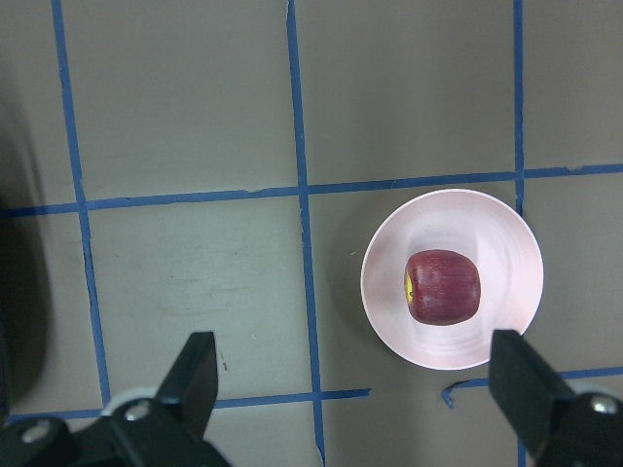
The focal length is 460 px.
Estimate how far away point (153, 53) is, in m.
0.47
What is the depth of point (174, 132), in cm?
48.0
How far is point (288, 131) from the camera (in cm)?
48.5
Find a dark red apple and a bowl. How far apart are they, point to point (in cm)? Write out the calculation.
Dark red apple: at (442, 279), depth ≈ 43.2 cm
Bowl: at (468, 223), depth ≈ 49.7 cm
Gap across the image ≈ 7.2 cm
Depth gap = 49.7 − 43.2 = 6.5 cm
Straight-line distance = √(gap across the image² + depth gap²) = √(7.2² + 6.5²) = 9.7 cm
